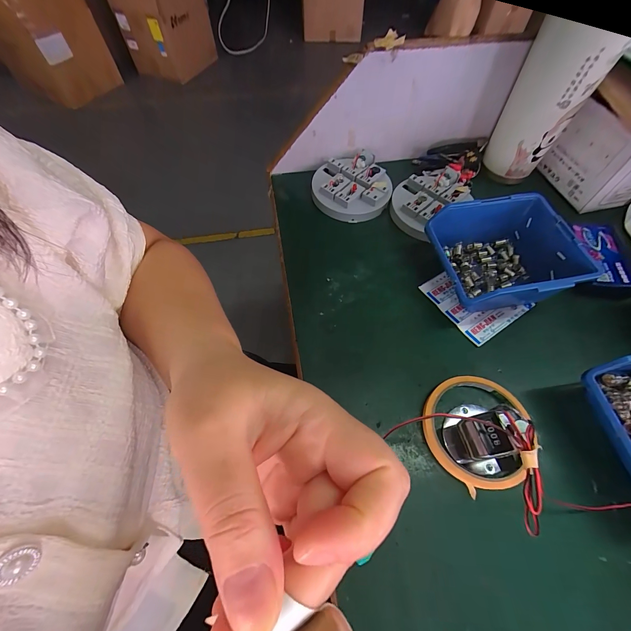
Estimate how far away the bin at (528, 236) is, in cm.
31.3
